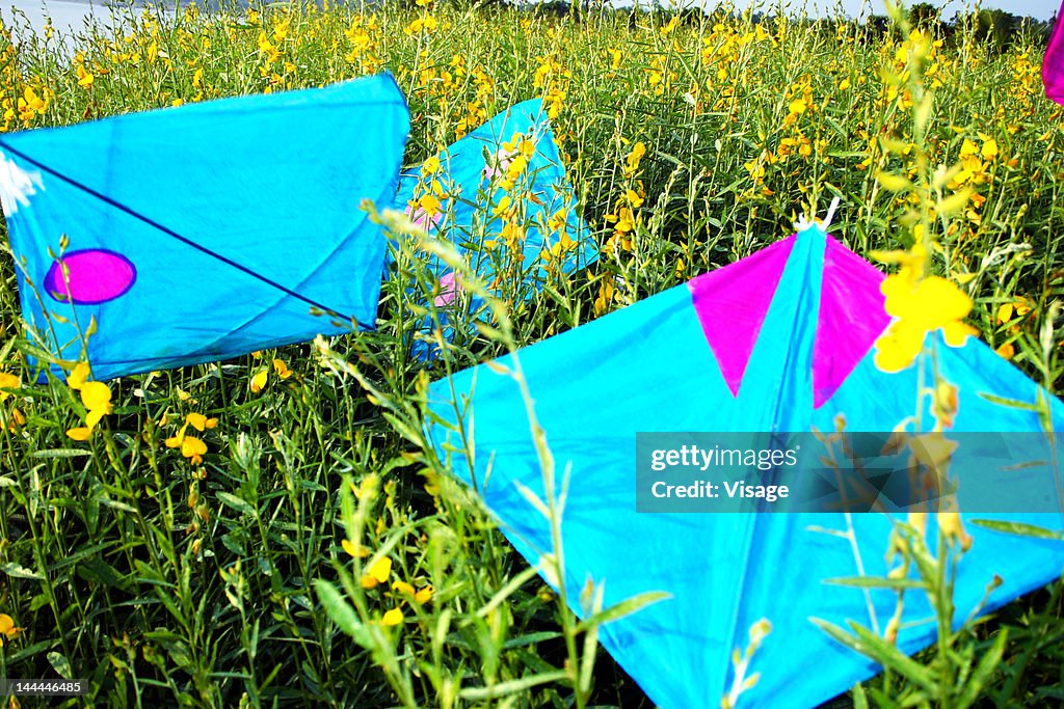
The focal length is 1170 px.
Compute the depth of the point at [815, 353] in camera coordinates.
A: 4 inches
B: 8 inches
C: 23 inches
D: 13 inches
C: 23 inches

how far away is the yellow flower at [920, 314] from the camera in this shot
A: 15 inches
B: 4 inches
C: 8 inches
D: 2 inches
A: 15 inches

Depth estimate for the point at [667, 512], please.
A: 21 inches
B: 12 inches
C: 37 inches
A: 21 inches

